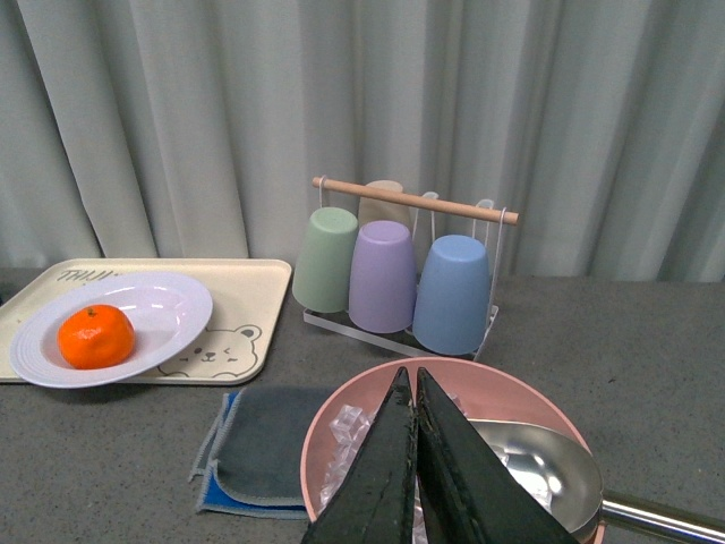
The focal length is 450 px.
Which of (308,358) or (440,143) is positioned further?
(440,143)

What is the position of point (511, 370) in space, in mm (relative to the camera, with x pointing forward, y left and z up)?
(526, -174, -108)

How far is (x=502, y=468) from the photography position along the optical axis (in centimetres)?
7.1

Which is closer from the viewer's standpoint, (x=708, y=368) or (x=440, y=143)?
(x=708, y=368)

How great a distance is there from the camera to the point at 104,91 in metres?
0.588

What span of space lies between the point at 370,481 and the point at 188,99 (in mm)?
617

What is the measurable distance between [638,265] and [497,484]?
755mm

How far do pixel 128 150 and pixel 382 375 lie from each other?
1.711 ft

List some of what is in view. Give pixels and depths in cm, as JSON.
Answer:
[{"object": "grey-blue cloth", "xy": [255, 459], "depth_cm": 40.6}, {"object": "plate", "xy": [171, 312], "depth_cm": 61.6}, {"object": "tabletop", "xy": [634, 363], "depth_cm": 53.4}, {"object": "metal ladle", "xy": [544, 482], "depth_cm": 29.3}, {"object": "cream tray", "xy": [255, 307], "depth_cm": 63.3}, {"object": "pink bowl", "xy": [370, 390], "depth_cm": 37.8}]

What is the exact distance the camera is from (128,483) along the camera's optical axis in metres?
0.399

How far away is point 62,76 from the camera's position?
0.558m

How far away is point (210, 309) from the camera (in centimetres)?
57.0

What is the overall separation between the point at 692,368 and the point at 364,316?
1.289 ft

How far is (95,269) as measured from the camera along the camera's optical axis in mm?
725

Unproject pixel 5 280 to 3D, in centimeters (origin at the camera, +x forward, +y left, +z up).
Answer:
(71.0, 56.9, -0.5)

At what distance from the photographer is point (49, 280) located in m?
0.698

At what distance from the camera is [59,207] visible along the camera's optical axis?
677 mm

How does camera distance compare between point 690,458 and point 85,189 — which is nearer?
point 690,458
